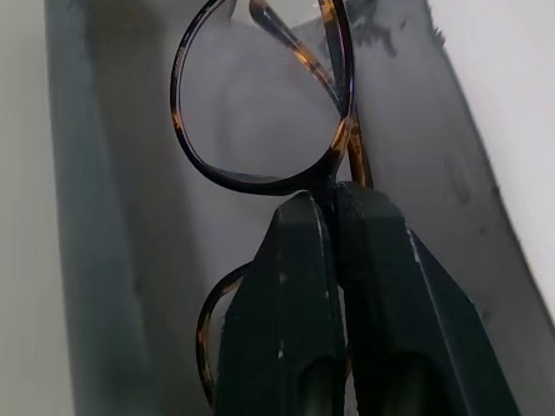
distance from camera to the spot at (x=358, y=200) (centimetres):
8.3
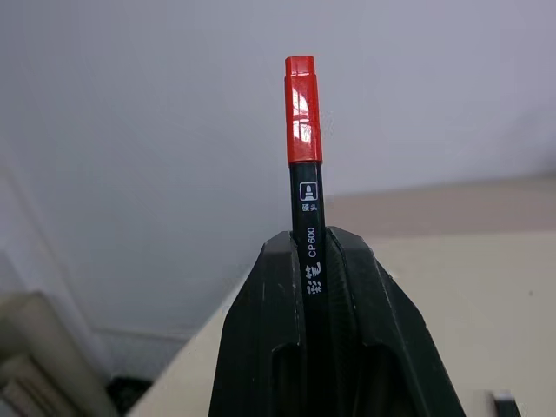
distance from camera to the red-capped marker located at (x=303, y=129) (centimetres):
10.0
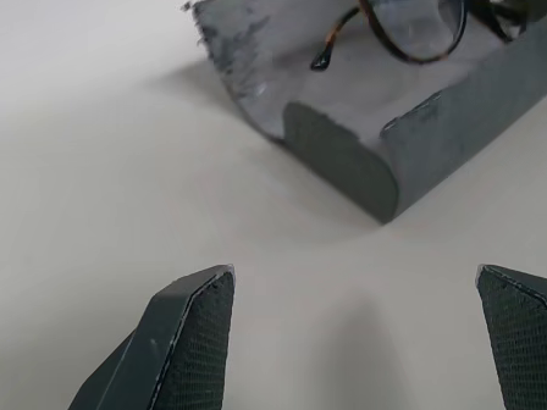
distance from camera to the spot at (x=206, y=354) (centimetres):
8.1
